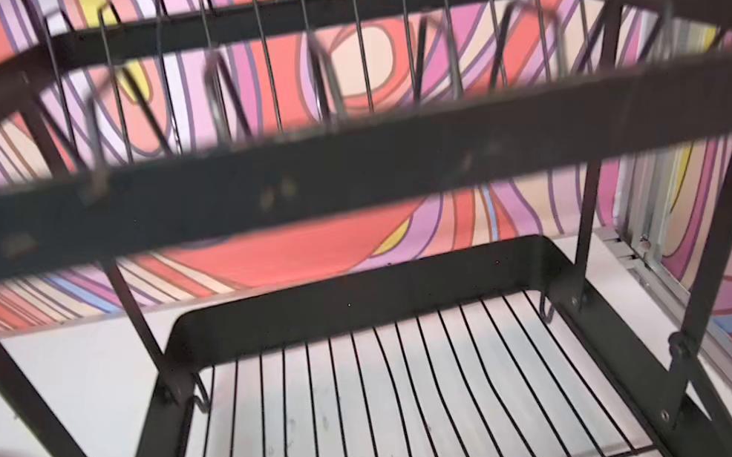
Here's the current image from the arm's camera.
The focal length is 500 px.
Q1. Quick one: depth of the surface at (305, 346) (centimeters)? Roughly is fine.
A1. ~38 centimeters

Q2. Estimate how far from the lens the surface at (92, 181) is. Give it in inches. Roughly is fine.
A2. ~4 inches

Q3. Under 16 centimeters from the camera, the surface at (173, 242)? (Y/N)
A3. Y

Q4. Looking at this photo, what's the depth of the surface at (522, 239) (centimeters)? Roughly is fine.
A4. ~37 centimeters

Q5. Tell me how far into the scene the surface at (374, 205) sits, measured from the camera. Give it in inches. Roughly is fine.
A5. ~4 inches

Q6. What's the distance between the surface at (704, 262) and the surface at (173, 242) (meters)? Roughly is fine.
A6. ~0.20 meters

